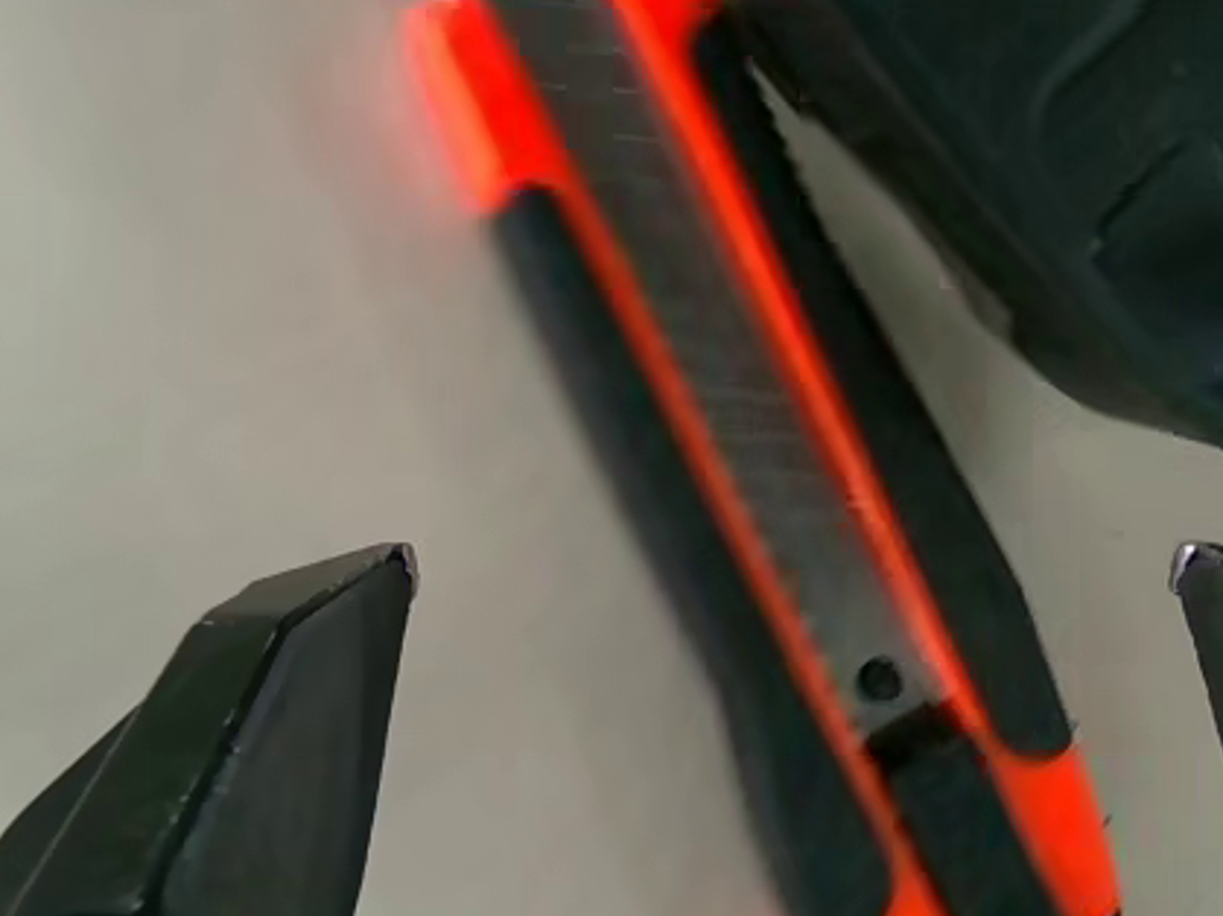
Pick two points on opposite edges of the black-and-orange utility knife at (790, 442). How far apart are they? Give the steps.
True span: about 3.1 cm
Opposite edges: (629, 512), (911, 391)
Apparent span = sqrt((911 - 629)^2 + (512 - 391)^2) = 307 px
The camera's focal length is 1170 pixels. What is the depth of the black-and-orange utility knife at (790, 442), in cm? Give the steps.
Depth = focal length * true span / apparent span = 1170 * 3.1 / 307 = 11.8 cm
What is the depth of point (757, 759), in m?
0.117
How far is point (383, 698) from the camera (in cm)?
9.3
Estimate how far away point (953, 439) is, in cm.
12.9
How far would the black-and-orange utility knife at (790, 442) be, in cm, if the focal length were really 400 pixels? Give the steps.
Depth = focal length * true span / apparent span = 400 * 3.1 / 307 = 4.0 cm
